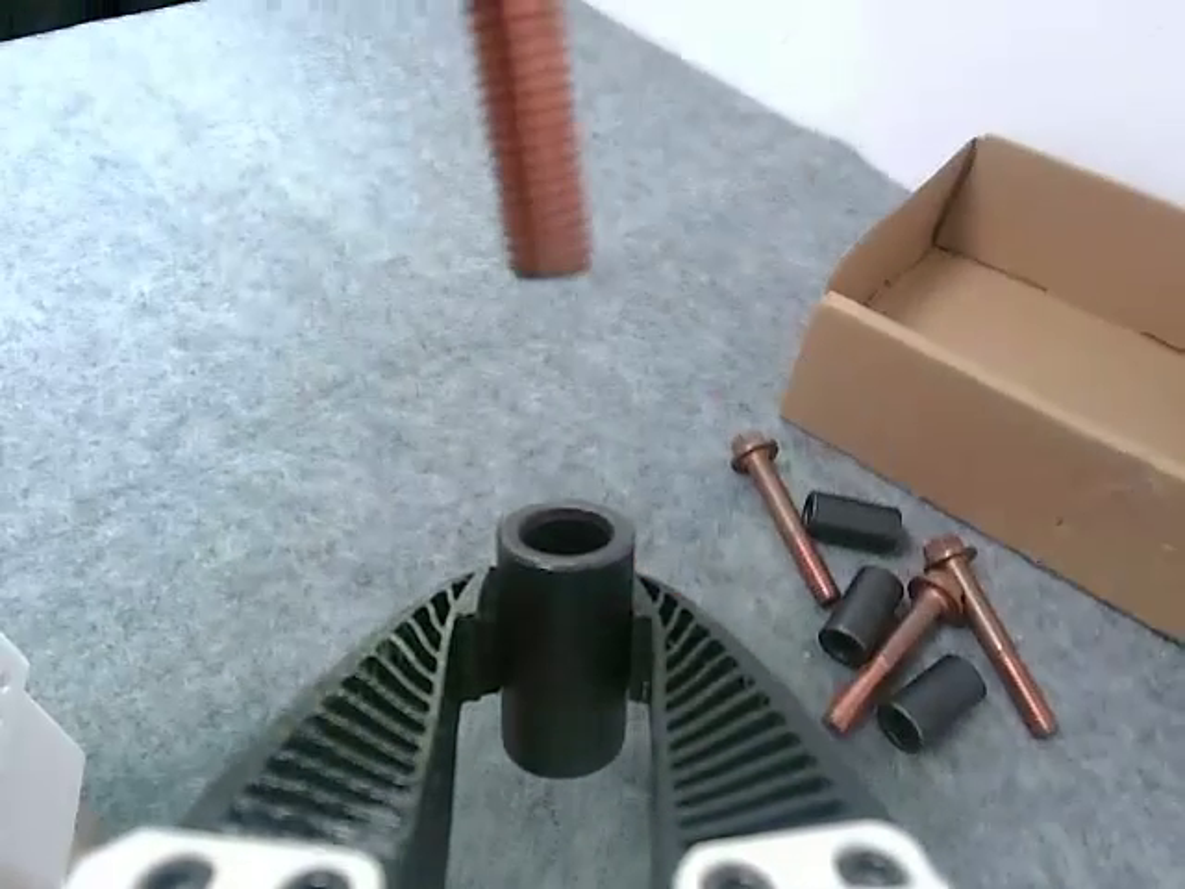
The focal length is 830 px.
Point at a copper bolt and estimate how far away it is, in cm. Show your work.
Position in the image: (754, 452)
Edge pixels: (745, 434), (815, 600)
Size in the image = sqrt((815 - 745)^2 + (600 - 434)^2) = 180 px
Actual size: about 7.1 cm
Depth = focal length * actual size / size in the image = 830 * 7.1 / 180 = 32.7 cm
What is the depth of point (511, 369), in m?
0.371
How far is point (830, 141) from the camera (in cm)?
54.0
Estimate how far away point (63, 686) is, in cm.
26.0
